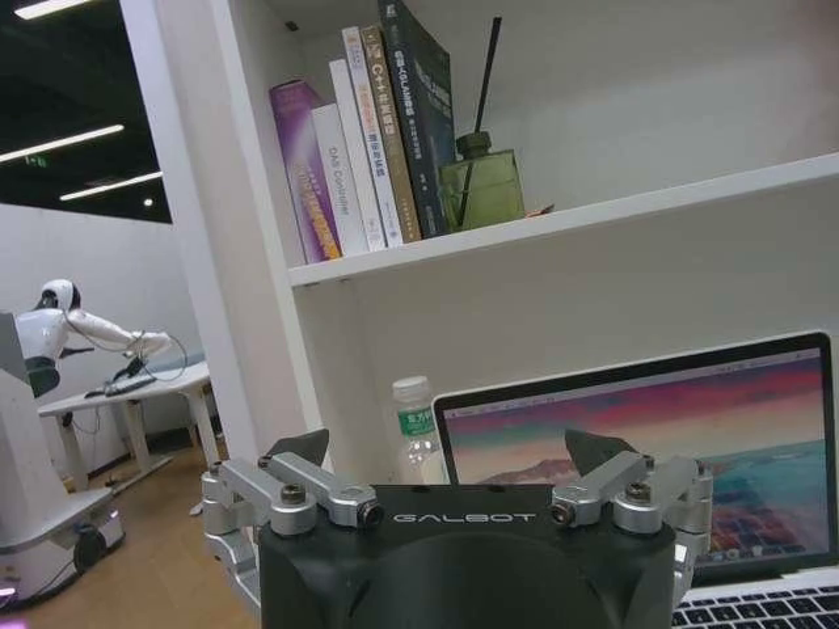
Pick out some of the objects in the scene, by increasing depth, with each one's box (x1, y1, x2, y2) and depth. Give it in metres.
silver laptop: [434, 333, 839, 629]; 0.391 m
clear plastic bottle: [392, 376, 444, 484]; 0.544 m
book: [342, 28, 404, 246]; 0.546 m
book: [361, 25, 422, 242]; 0.547 m
book: [329, 59, 387, 252]; 0.552 m
book: [312, 105, 368, 256]; 0.565 m
book: [270, 80, 341, 263]; 0.567 m
book: [379, 0, 455, 237]; 0.576 m
green glass bottle: [440, 131, 524, 232]; 0.604 m
white humanoid robot: [0, 279, 170, 611]; 2.292 m
white table: [38, 362, 219, 493]; 2.989 m

